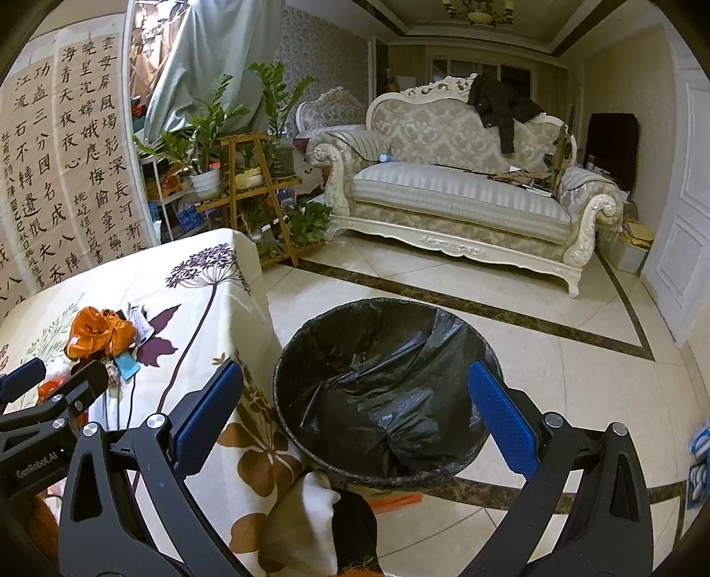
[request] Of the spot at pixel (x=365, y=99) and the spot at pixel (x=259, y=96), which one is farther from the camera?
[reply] spot at pixel (x=365, y=99)
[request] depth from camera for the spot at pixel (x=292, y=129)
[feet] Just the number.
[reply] 8.6
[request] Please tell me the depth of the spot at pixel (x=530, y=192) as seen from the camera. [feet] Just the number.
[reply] 3.8
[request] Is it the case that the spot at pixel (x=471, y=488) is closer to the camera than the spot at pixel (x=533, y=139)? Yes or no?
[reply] yes
